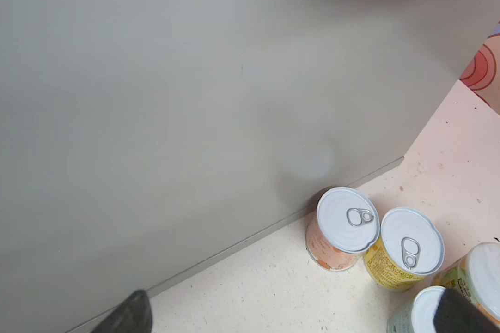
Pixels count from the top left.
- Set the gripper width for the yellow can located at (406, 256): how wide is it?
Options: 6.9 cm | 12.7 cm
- 6.9 cm
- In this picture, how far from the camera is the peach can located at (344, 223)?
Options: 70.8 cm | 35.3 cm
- 35.3 cm
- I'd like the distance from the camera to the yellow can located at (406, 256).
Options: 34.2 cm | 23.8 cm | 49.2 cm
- 34.2 cm
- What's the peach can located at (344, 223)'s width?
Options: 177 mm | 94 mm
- 94 mm
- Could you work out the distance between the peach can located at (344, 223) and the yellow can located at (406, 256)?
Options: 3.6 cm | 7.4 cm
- 7.4 cm
